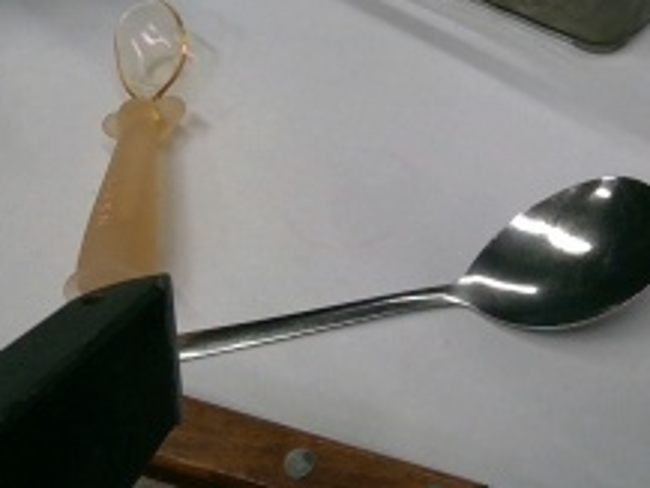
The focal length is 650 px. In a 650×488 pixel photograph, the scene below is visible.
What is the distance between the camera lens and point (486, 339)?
0.484ft

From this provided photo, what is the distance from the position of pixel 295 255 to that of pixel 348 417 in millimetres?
50

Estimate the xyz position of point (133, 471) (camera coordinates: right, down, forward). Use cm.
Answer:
(-2.2, 2.6, 7.9)

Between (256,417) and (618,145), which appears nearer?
(256,417)

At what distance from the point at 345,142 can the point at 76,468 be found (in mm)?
147

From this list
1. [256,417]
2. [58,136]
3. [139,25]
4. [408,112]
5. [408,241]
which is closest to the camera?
[256,417]

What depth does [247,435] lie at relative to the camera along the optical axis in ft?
0.44

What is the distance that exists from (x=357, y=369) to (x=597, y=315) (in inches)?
2.18

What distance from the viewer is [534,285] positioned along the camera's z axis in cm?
14.3

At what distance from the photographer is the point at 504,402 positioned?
5.40 inches

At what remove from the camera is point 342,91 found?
0.719 feet

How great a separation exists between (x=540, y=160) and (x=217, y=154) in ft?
0.33

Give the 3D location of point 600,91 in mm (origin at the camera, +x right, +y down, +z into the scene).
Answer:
(86, -48, 193)

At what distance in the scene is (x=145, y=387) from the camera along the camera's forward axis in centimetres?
8.1

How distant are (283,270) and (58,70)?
0.15 meters

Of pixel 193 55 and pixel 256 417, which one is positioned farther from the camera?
pixel 193 55

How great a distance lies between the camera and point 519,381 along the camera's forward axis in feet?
0.46

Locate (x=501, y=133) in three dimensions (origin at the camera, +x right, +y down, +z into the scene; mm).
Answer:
(53, -33, 190)

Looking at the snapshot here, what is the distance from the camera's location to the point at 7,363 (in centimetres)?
7.0

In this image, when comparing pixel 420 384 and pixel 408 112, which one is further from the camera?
pixel 408 112

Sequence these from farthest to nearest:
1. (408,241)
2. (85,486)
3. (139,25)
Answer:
(139,25)
(408,241)
(85,486)

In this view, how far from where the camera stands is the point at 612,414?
129 mm

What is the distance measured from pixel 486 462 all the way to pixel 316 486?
0.115 feet
